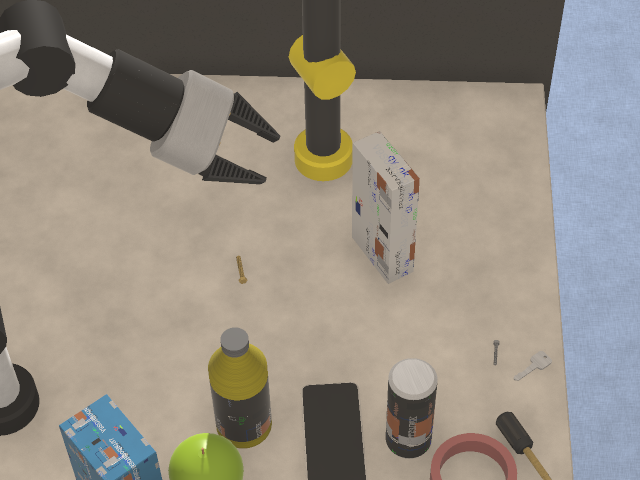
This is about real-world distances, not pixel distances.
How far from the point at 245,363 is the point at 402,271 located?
32.0 cm

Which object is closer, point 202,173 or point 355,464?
point 202,173

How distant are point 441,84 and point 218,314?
0.50 meters

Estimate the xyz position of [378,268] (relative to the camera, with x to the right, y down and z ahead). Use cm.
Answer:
(7.4, 3.6, 168.3)

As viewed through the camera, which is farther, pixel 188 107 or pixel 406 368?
pixel 406 368

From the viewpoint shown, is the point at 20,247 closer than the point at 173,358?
No

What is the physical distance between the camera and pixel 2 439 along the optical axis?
1.54 m

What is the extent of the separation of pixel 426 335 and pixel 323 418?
17.5 cm

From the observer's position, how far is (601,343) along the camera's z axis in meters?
2.53

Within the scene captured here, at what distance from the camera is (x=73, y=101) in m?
1.89

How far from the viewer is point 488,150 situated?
1817 millimetres

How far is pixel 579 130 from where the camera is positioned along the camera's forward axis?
2877mm

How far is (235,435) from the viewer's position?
151.0 centimetres

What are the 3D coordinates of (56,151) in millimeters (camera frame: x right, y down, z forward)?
(-362, -122, 1827)

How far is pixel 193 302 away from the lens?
1663 mm

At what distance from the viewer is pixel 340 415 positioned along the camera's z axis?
5.078 feet

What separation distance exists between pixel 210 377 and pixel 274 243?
12.39 inches
